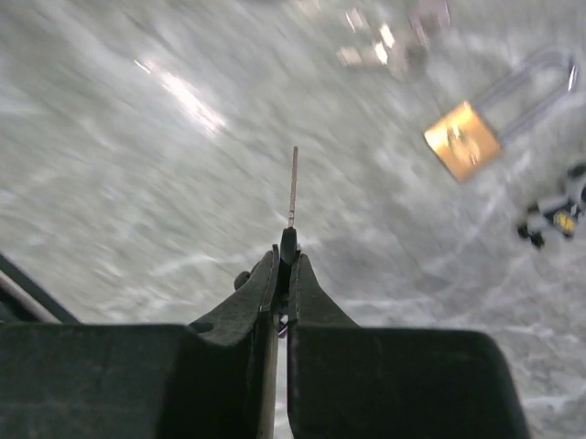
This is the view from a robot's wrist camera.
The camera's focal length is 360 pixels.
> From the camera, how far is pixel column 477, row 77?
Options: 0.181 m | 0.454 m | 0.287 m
0.181 m
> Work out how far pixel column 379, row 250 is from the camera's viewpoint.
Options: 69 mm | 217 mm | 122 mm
217 mm
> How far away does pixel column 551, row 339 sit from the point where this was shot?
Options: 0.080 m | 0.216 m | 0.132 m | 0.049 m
0.216 m
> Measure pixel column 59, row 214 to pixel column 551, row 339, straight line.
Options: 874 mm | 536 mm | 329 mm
329 mm
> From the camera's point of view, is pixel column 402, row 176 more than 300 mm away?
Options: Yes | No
No
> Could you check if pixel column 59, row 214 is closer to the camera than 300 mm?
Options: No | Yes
Yes
